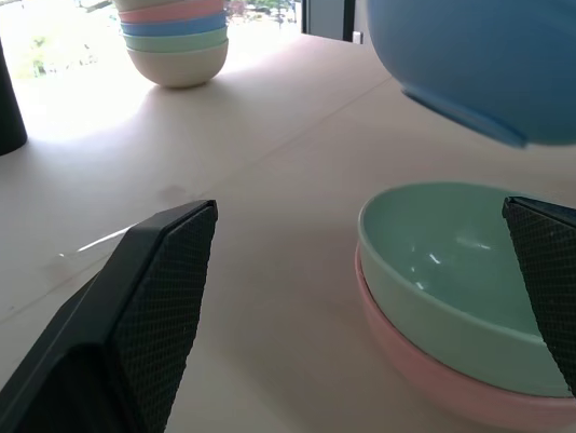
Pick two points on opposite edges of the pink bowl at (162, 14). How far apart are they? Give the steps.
Physical span ~ 12.6 cm
Edges: (122, 22), (223, 2)
Span in pixels = sqrt((223 - 122)**2 + (22 - 2)**2) = 103 px
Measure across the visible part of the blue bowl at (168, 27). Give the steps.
Physical span ~ 12.8 cm
Edges: (124, 32), (226, 21)
Span in pixels = sqrt((226 - 124)**2 + (32 - 21)**2) = 103 px
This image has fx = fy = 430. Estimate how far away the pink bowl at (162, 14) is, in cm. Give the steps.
Distance from the camera = focal length * physical span / span in pixels = 430 * 12.6 / 103 = 52.6 cm
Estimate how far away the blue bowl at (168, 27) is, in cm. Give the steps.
Distance from the camera = focal length * physical span / span in pixels = 430 * 12.8 / 103 = 53.4 cm
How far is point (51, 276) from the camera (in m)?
0.27
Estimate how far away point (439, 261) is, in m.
0.25
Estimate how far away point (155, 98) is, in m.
0.53
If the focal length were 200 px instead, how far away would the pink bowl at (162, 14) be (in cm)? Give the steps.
Distance from the camera = focal length * physical span / span in pixels = 200 * 12.6 / 103 = 24.5 cm
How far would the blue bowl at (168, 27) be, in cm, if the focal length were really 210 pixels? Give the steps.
Distance from the camera = focal length * physical span / span in pixels = 210 * 12.8 / 103 = 26.1 cm
